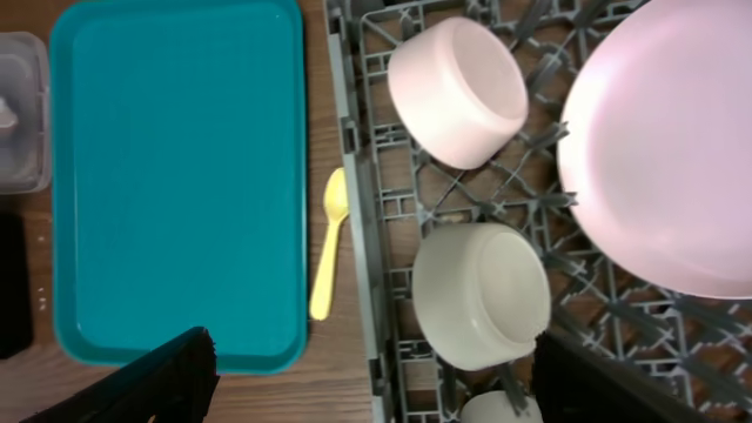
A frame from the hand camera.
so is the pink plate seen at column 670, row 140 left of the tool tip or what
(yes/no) No
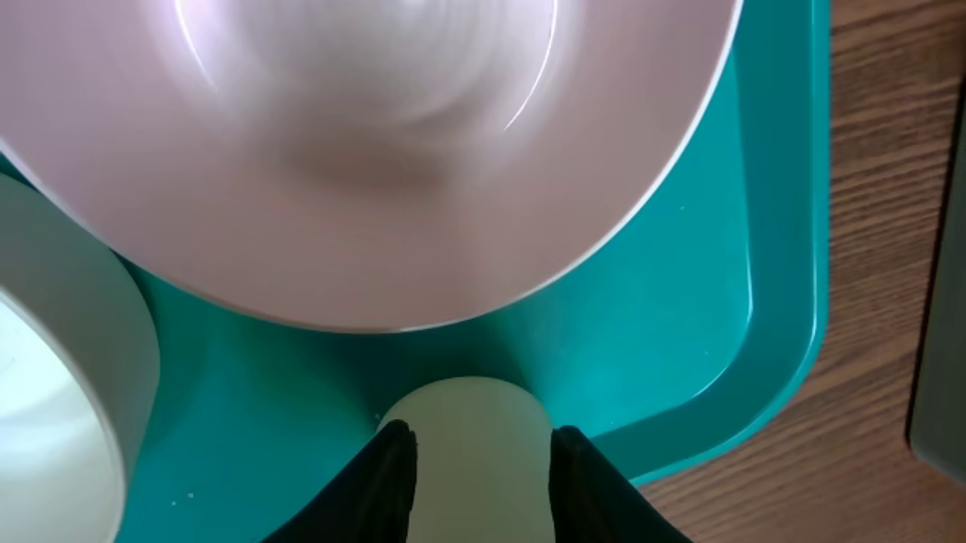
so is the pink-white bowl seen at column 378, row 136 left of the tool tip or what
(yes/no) Yes
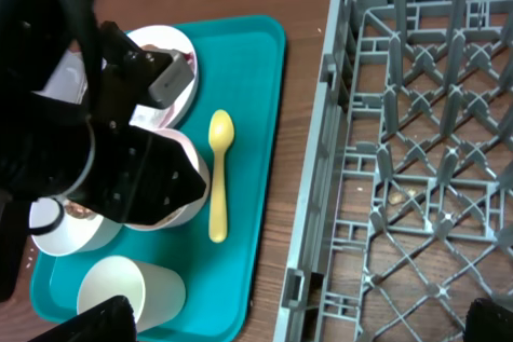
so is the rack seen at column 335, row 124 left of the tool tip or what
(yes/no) No
